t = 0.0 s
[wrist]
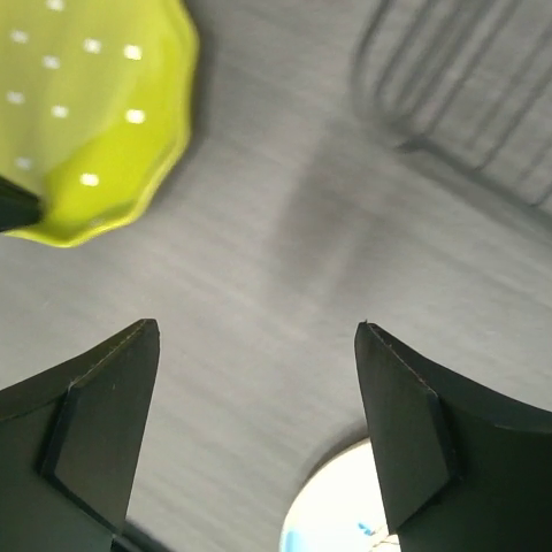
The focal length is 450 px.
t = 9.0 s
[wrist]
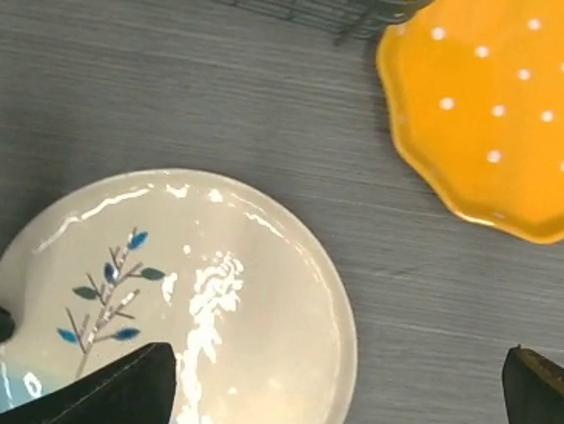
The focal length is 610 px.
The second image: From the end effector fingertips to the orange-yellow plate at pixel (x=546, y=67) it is 28.3 centimetres.
